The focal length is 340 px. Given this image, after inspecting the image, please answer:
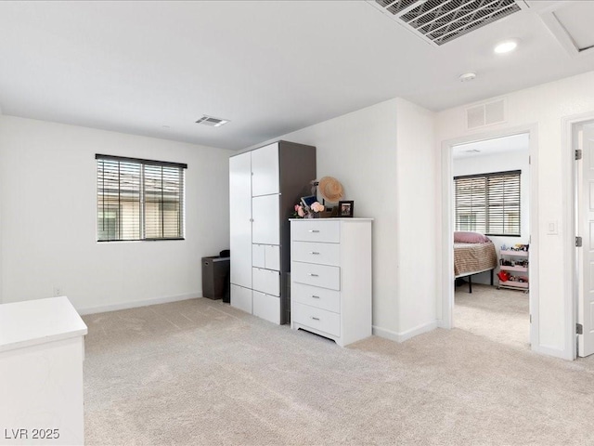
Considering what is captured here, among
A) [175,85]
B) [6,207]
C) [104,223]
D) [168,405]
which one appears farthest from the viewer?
[104,223]

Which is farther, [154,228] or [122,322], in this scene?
[154,228]

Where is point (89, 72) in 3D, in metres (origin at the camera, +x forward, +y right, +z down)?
(2.79, -1.71, -1.24)

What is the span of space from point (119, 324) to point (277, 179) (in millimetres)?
2507

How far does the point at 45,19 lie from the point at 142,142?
9.62 ft

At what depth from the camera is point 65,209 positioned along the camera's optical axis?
4.30 m

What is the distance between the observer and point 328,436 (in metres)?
1.86

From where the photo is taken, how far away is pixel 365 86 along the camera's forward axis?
314 centimetres

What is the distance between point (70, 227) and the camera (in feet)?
14.2

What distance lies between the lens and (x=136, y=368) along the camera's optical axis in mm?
2760

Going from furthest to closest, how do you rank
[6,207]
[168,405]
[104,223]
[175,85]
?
[104,223] → [6,207] → [175,85] → [168,405]

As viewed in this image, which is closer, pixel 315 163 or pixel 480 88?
pixel 480 88

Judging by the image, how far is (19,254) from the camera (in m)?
4.00

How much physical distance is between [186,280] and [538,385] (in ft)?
14.8

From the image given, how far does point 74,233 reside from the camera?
436 centimetres

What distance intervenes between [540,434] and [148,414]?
226cm

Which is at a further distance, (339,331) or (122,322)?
(122,322)

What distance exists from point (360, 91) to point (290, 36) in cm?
118

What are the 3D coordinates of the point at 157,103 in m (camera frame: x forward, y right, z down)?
(3.56, -1.46, -1.25)

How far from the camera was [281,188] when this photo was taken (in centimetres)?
402

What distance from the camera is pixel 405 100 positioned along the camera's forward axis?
137 inches

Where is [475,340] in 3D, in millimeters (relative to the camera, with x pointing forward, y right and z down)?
(3354, 1764, 1159)

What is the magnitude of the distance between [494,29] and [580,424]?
2442 millimetres
